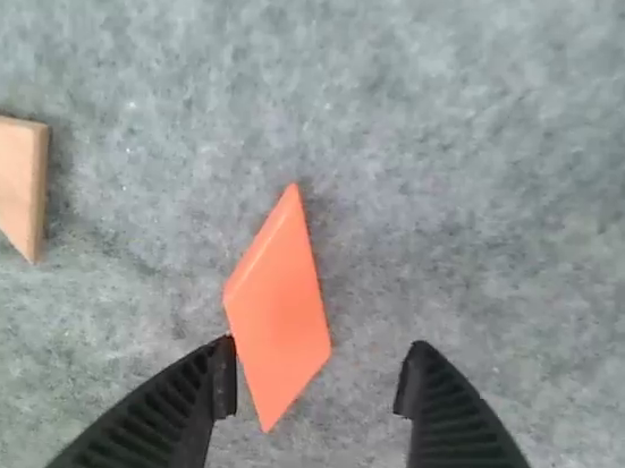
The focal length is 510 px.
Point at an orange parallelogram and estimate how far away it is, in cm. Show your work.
Pixel: (277, 306)
Opposite edges: (227, 318), (321, 298)
Size in pixels = sqrt((321 - 227)^2 + (318 - 298)^2) = 96 px
Real size ≈ 2.6 cm
Distance = focal length * real size / size in pixels = 510 * 2.6 / 96 = 13.8 cm
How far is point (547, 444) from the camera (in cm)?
16.8
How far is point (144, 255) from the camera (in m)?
0.140
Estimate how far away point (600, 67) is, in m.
0.119
